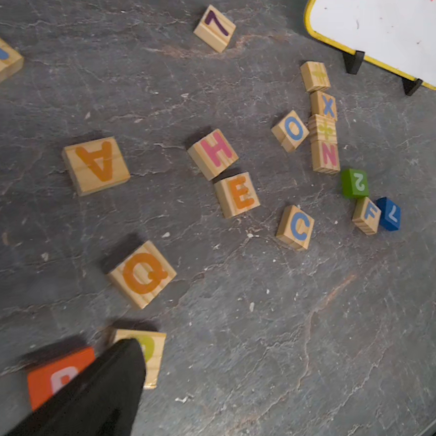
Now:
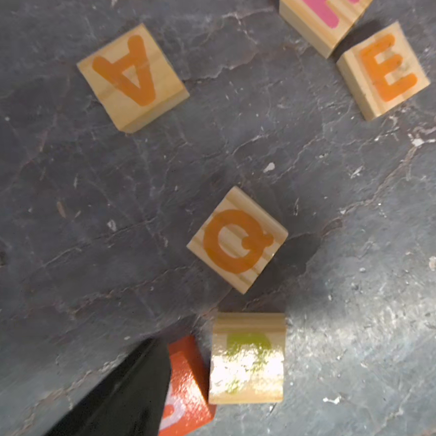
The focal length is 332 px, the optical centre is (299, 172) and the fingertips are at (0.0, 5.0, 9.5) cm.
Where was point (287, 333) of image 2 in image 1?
[161, 347]
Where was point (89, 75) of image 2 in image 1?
[72, 155]
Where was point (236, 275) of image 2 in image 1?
[140, 295]
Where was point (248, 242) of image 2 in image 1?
[152, 275]
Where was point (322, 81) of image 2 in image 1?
[204, 192]
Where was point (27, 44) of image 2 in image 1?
[16, 124]
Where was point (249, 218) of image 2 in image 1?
[155, 260]
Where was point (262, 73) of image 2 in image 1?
[171, 180]
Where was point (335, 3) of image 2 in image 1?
[220, 155]
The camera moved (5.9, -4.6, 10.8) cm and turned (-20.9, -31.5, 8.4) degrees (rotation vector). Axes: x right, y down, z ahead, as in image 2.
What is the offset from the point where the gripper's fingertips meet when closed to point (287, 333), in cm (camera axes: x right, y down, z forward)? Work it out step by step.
Match in image 1: (161, 347)
Lens distortion: small
Without the rotation = (161, 347) rotated by (20.9, 31.5, -8.4) degrees = (371, 208)
Parallax in y = 208 − 333 = -125 px
Pixels from centre = 208 − 172 = 36 px
Depth = (focal length × move down − pixels from centre × move ahead) ÷ parallax = (332 × (-4.6) − 36 × 10.8) ÷ (-125) = (-1527.2 − 388.8) ÷ (-125) = -1916 ÷ (-125) = 15.3 cm
Right of the camera ≈ -0.6 cm
Down from the camera ≈ 7.0 cm
From the fingertips = (right, down, depth) − fingertips = (-0.6, 7.0, 15.3) − (0.0, 5.0, 9.5) = (-0.6, 2.0, 5.8) cm
Between the fingers? no
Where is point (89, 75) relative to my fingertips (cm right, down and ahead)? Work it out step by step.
Match in image 1: (72, 155)
Lens distortion: small
Without the rotation = (72, 155) rotated by (20.9, 31.5, -8.4) degrees = (268, 56)
Parallax in x = 268 − 89 = 179 px
Pixels from centre = 268 − 299 = -31 px
Depth = (focal length × move right − pixels from centre × move ahead) ÷ parallax = (332 × 5.9 − (-31) × 10.8) ÷ 179 = (1958.8 − (-334.8)) ÷ 179 = 2293.6 ÷ 179 = 12.8 cm
Right of the camera ≈ -8.1 cm
Down from the camera ≈ -3.5 cm
From the fingertips = (right, down, depth) − fingertips = (-8.1, -3.5, 12.8) − (0.0, 5.0, 9.5) = (-8.1, -8.5, 3.3) cm
Between the fingers? no
